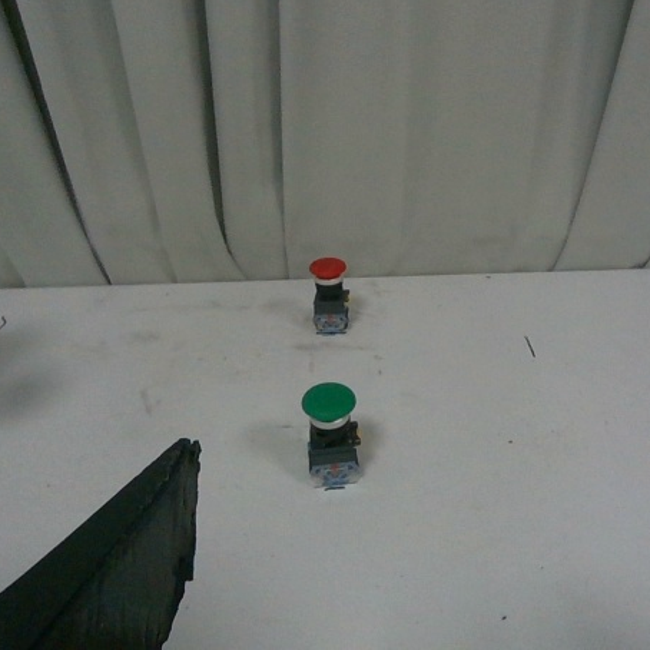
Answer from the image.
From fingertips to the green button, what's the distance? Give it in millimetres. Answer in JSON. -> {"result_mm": 296}
